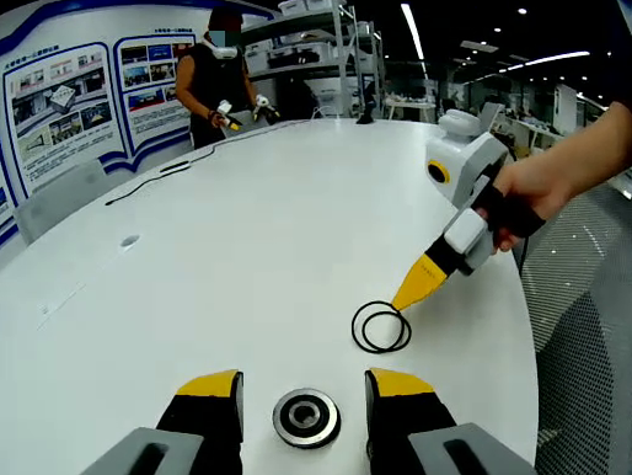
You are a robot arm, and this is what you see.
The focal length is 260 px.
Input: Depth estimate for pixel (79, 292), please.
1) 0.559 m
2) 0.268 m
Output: 2
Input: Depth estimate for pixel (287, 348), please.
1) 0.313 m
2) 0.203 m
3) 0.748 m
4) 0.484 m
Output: 2
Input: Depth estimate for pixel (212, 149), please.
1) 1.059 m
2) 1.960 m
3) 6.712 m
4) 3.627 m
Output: 1
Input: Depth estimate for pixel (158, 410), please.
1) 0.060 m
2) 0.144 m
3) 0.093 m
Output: 2
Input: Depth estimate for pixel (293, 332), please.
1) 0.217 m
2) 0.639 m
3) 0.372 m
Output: 1
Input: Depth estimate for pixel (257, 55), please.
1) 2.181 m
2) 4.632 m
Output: 1
